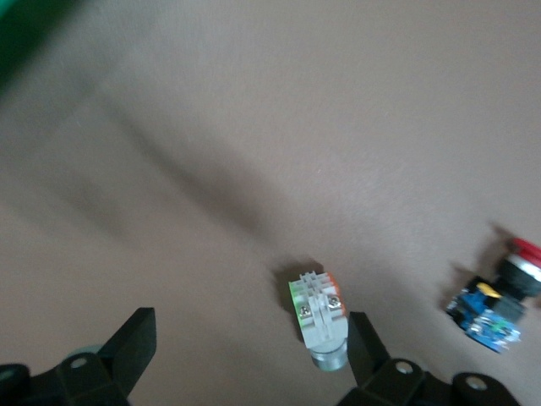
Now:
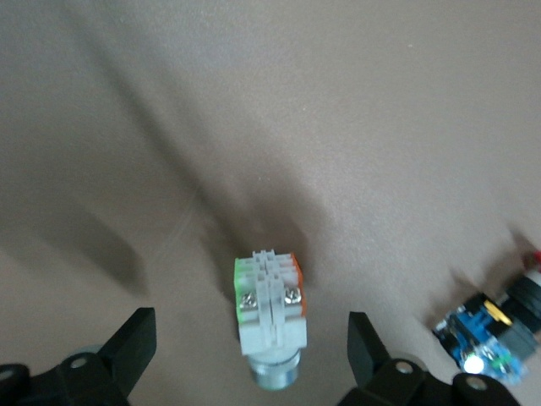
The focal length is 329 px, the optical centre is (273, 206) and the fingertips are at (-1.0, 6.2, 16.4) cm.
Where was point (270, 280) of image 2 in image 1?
[317, 294]
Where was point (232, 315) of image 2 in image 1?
[292, 322]
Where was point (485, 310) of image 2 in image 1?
[479, 290]
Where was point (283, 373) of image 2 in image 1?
[336, 358]
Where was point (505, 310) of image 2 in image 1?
[496, 287]
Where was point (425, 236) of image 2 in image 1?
[426, 240]
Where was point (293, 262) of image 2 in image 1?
[330, 278]
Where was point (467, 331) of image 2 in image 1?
[470, 307]
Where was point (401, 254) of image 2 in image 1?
[409, 256]
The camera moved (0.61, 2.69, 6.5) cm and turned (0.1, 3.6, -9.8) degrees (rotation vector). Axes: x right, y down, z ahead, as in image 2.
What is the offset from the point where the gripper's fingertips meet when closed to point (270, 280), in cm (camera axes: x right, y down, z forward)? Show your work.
Match in image 1: (317, 294)
Lens distortion: small
Without the rotation = (317, 294) rotated by (-0.1, -3.6, 9.8) degrees = (281, 299)
Shift in y = 299 - 280 = 19 px
Pixels from centre = 299 - 206 = 93 px
Depth = (focal length · move down - pixels from centre · move ahead) / shift = (329 · 2.69 - 93 · 6.5) / 19 = (885.01 - 604.5) / 19 = 280.51 / 19 = 14.8 cm
Right of the camera = (x - centre x) · depth / focal length = (270 - 273) · 14.8 / 329 = -0.1 cm
Down from the camera = (y - centre y) · depth / focal length = (280 - 206) · 14.8 / 329 = 3.3 cm
From the fingertips = (right, down, depth) - fingertips = (-0.1, 3.3, 14.8) - (-1.0, 6.2, 16.4) = (0.9, -2.9, -1.6) cm
Would closing now pinch that exact spot? no
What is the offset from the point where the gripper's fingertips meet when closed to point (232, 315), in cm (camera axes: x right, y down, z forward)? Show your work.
Match in image 1: (292, 322)
Lens distortion: small, but the parallax is too slight for a reliable depth
Estimated depth ≈ 18.0 cm
Right of the camera = (x - centre x) · depth / focal length = (232 - 273) · 18.0 / 329 = -2.2 cm
Down from the camera = (y - centre y) · depth / focal length = (315 - 206) · 18.0 / 329 = 6.0 cm
From the fingertips = (right, down, depth) - fingertips = (-2.2, 6.0, 18.0) - (-1.0, 6.2, 16.4) = (-1.2, -0.2, 1.6) cm
Would closing now pinch that exact spot? no
